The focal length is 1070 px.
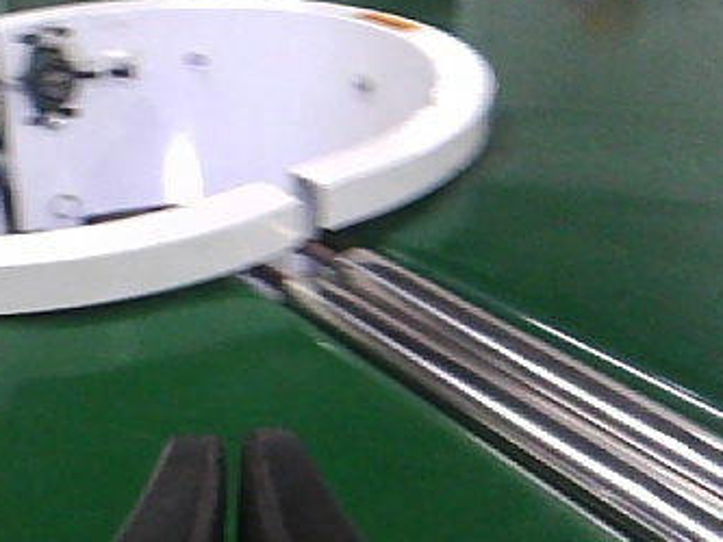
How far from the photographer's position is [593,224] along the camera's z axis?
0.717 metres

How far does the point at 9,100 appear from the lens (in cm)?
106.2

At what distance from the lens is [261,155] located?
112.4 centimetres

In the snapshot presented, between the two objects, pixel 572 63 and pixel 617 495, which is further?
pixel 572 63

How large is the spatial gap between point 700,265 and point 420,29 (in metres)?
0.413

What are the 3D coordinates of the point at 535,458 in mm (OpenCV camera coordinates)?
(77, 84, 497)

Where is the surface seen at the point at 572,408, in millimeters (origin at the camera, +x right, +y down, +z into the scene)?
(99, 66, 532)

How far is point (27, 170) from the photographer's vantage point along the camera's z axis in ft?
3.621

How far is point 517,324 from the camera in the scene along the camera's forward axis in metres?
0.606

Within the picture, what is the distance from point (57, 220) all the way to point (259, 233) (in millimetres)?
584

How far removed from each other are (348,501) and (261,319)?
159 mm

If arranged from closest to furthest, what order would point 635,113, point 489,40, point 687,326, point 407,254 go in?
point 687,326 → point 407,254 → point 635,113 → point 489,40

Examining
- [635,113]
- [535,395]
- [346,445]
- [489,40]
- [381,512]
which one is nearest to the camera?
[381,512]

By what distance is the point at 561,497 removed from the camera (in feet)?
1.552

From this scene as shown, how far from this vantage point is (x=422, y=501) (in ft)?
1.531

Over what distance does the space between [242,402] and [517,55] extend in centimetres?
63.7

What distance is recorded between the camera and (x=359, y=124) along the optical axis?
104.3 centimetres

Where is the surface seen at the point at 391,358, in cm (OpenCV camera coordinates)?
(1.6, 4.6, 57.2)

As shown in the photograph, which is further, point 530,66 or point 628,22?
point 628,22

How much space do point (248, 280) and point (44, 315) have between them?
12.3cm

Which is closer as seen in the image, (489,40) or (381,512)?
(381,512)

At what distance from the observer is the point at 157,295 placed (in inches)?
24.31

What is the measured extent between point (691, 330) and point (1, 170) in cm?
74.3
